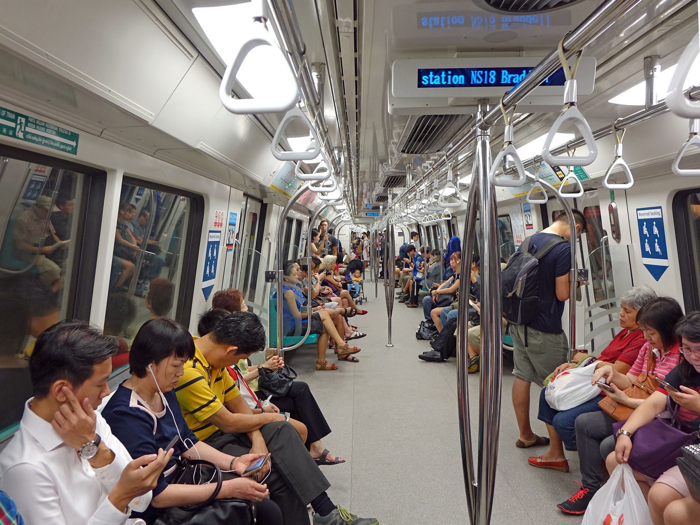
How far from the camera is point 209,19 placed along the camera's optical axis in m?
2.13

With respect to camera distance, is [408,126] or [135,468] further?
[408,126]

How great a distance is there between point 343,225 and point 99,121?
22139 mm

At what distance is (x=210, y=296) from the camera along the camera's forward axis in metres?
4.62

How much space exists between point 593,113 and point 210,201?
11.9ft

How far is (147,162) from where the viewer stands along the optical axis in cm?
310

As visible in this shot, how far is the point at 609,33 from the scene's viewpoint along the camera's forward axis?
2195 mm

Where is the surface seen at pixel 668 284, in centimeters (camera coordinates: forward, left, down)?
(380, -280, 20)

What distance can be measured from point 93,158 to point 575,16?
104 inches

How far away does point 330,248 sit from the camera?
15.2 meters

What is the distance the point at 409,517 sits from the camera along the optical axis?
2703mm

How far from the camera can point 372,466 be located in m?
3.32

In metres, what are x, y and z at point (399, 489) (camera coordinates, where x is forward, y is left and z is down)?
(3.01, -0.34, 1.58)

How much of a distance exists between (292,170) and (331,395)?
3.17m

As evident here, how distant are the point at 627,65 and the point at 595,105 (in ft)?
2.72

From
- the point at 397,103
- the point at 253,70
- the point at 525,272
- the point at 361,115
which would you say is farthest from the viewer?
the point at 361,115

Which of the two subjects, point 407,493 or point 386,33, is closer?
point 386,33

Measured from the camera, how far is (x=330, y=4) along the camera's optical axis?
7.24 ft

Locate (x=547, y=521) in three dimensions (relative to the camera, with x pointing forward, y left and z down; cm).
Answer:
(262, -120, 157)

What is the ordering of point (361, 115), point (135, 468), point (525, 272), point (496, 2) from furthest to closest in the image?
point (361, 115) → point (525, 272) → point (496, 2) → point (135, 468)

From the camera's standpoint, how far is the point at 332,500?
2.89 m

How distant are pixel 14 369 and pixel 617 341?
3.89 metres
